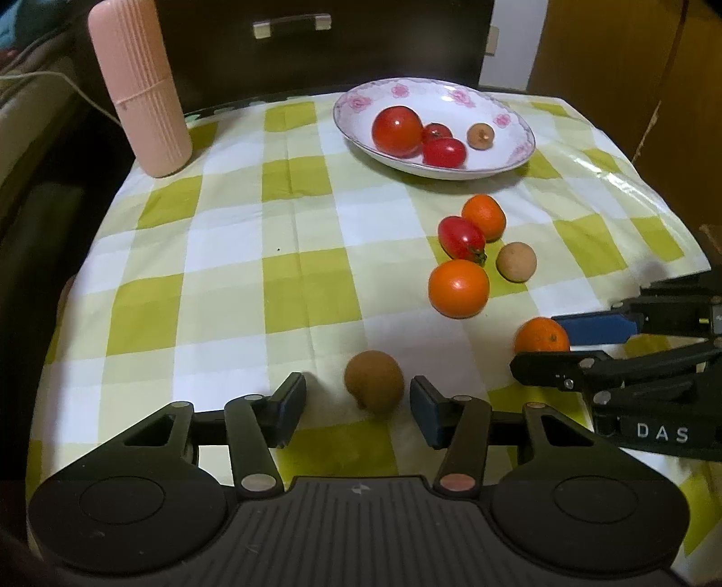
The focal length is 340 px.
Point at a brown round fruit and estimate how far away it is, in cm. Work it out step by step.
Location: (372, 378)
Endpoints: (356, 355), (394, 408)
Apparent span = √((394 − 356)² + (408 − 355)²) = 65 px
Physical span ≈ 3.1 cm
Distance from the camera = focal length × physical span / apparent span = 340 × 3.1 / 65 = 16.2 cm
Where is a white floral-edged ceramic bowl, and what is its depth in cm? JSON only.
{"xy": [457, 106], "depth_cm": 31.0}
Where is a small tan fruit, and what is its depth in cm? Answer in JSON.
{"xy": [515, 262], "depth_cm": 19.6}
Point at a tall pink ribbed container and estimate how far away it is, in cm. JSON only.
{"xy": [154, 141], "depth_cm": 23.4}
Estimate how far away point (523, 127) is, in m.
0.263
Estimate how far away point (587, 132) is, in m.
0.311
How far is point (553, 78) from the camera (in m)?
0.680
